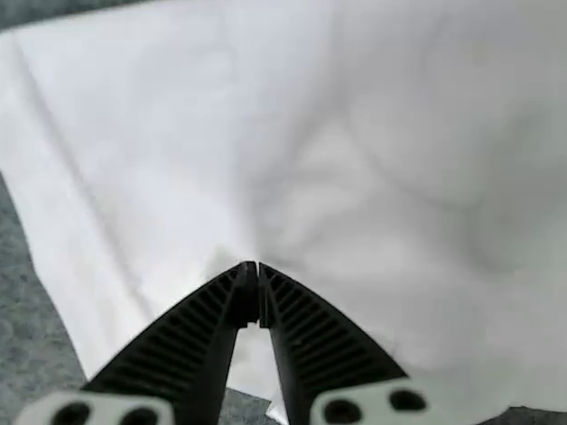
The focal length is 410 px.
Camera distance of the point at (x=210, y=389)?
3.6 in
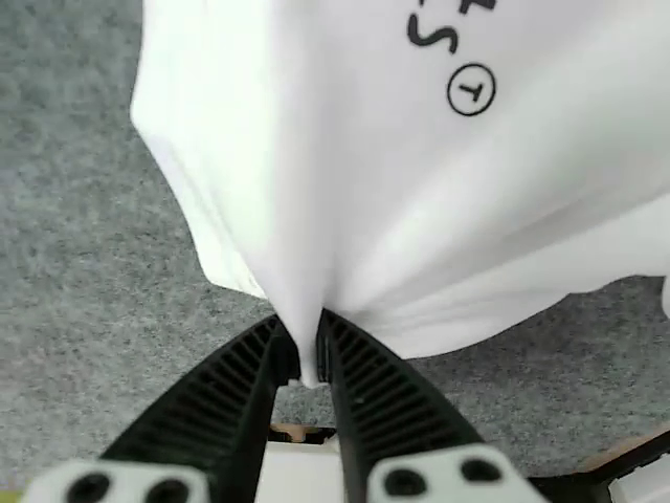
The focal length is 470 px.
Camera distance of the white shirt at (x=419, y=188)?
5.3 in
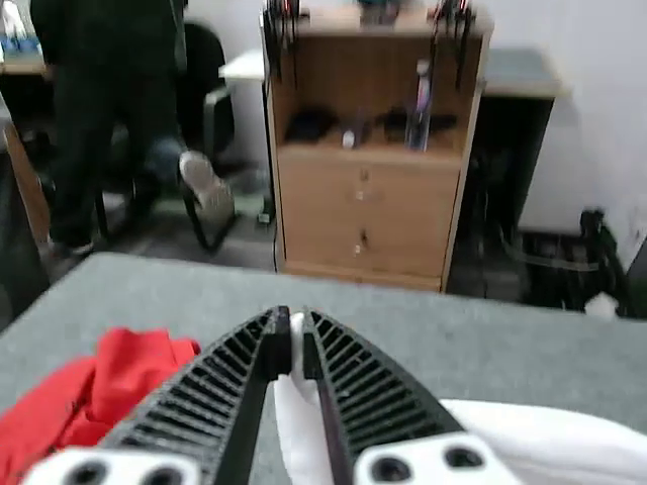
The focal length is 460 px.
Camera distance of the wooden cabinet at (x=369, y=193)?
52.1 in
